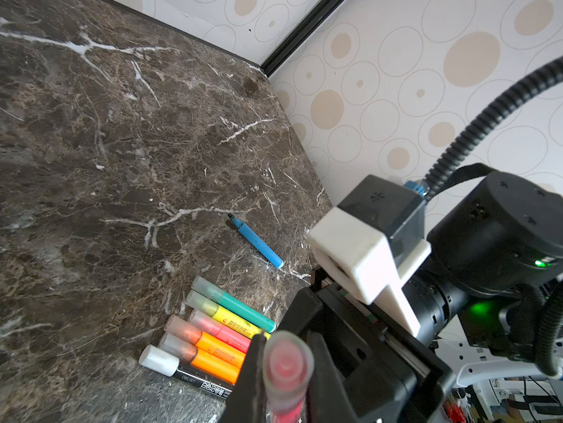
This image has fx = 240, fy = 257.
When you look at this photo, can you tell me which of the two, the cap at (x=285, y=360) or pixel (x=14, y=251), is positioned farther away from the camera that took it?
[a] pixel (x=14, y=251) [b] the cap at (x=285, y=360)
a
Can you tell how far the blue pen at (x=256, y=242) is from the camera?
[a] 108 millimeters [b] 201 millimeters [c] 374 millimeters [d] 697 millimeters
c
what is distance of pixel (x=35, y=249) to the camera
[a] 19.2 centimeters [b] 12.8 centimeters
a
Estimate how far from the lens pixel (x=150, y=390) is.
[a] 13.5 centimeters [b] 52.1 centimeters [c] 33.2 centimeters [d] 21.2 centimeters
d
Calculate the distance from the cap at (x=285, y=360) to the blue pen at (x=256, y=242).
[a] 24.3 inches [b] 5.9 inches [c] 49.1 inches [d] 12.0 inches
d
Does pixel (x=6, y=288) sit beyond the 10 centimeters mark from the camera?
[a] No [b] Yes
b
